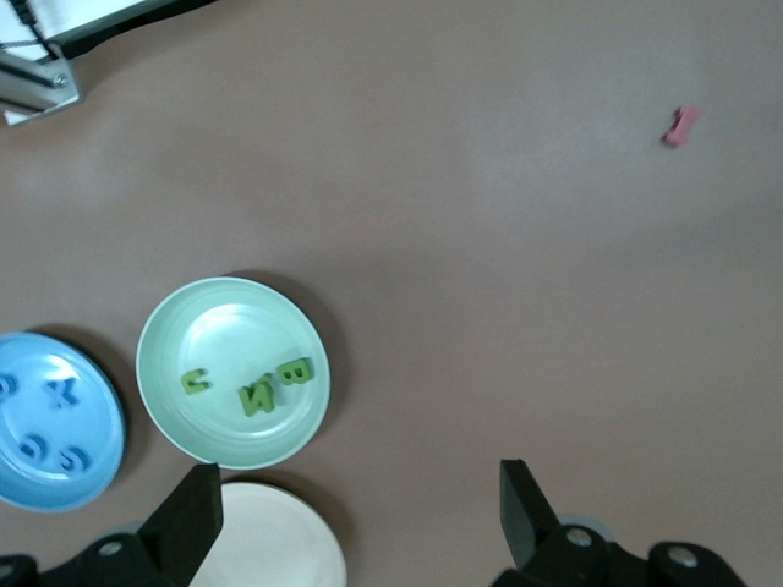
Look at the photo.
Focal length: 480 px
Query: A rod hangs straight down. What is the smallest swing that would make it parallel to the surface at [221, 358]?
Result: approx. 89 deg
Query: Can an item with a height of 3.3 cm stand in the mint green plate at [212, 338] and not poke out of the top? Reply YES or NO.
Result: NO
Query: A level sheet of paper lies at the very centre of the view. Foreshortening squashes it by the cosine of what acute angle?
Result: approx. 10 deg
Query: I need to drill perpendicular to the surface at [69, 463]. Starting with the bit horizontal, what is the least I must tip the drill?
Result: approx. 85 deg
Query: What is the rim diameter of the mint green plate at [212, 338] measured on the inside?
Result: approx. 18.6 cm
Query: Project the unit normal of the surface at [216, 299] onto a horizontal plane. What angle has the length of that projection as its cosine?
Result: approx. 67 deg
